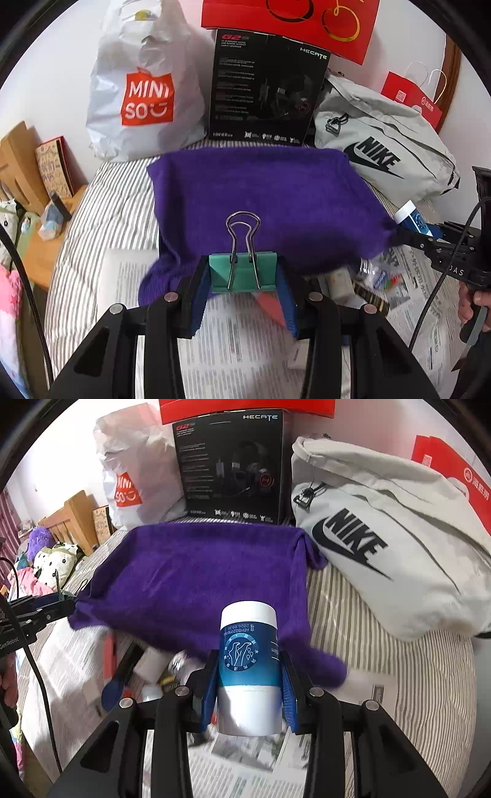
Operator: Camera-to-green binder clip @ [243, 274] range in centimetres? No need to be exact.
Robot: 11cm
Operator: Camera-to-spot at pixel [235, 74] range in centimetres? No need to be exact.
Robot: 26cm
Operator: Camera-to-spot at pixel [339, 243] range in centimetres? No need to be exact.
Robot: 23cm
Operator: Camera-to-spot at pixel [240, 179] range in centimetres? No need to be exact.
Robot: 29cm
Operator: Camera-to-spot at pixel [403, 199] range in centimetres? No need to be exact.
Robot: 30cm
